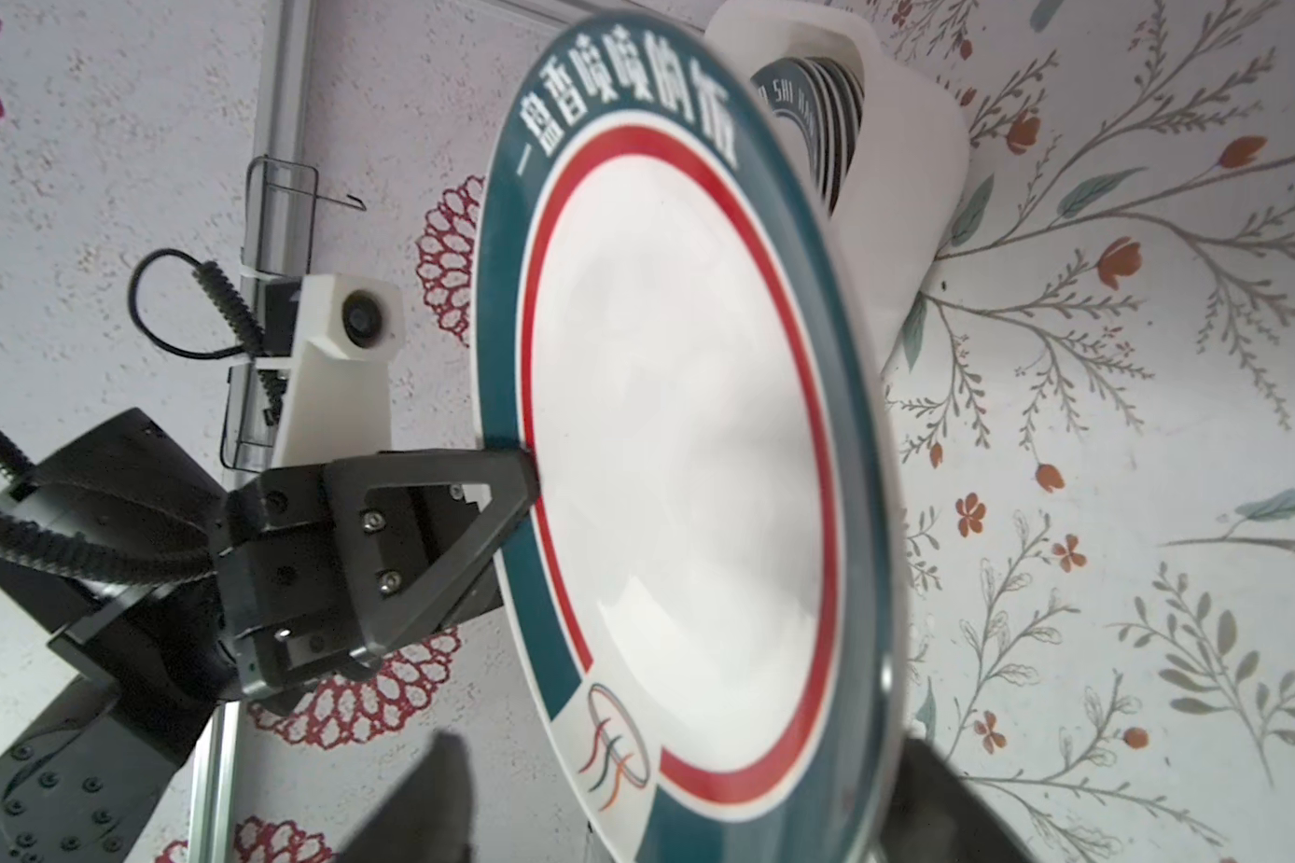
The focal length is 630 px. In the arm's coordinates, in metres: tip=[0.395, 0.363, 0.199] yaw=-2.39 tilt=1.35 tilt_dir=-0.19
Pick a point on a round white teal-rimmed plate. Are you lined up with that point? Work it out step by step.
Round white teal-rimmed plate: pixel (700, 575)
Where the gripper would land if lowered straight down: (793, 770)
Gap right in the picture ≈ -0.027 m
Gap up in the picture ≈ 0.035 m
Picture right, in the arm's axes = (cos(yaw), sin(yaw)) = (cos(-2.39), sin(-2.39)) = (-0.731, -0.683)
Picture up, in the arm's axes = (-sin(yaw), cos(yaw)) = (0.683, -0.731)
Move = gap right × picture right + gap up × picture up = -0.027 × (-0.731, -0.683) + 0.035 × (0.683, -0.731) = (0.044, -0.007) m
Goal = tip + move = (0.395, 0.363) + (0.044, -0.007) = (0.439, 0.356) m
Length of the move = √(0.044² + (-0.007)²) = 0.045 m
Lined up (within 0.02 m)? 0.045 ≥ 0.02, so no
